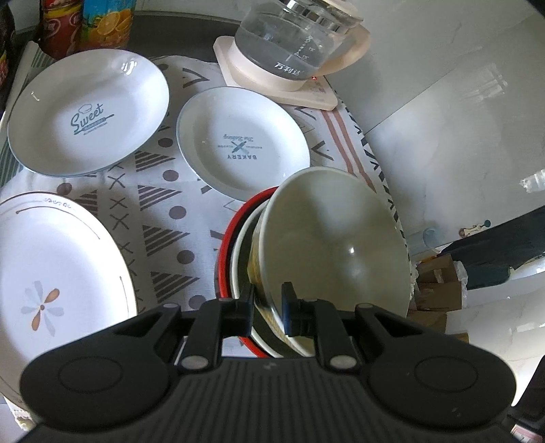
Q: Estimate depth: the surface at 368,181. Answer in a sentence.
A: The surface at 368,181 lies at roughly 42.1 centimeters from the camera.
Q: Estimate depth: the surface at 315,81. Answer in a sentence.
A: The surface at 315,81 lies at roughly 42.5 centimeters from the camera.
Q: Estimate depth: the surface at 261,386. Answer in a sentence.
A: The surface at 261,386 lies at roughly 5.1 centimeters from the camera.
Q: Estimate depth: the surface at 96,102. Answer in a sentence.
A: The surface at 96,102 lies at roughly 23.4 centimeters from the camera.
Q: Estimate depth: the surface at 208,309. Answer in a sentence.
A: The surface at 208,309 lies at roughly 9.2 centimeters from the camera.
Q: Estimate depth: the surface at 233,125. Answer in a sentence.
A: The surface at 233,125 lies at roughly 31.8 centimeters from the camera.
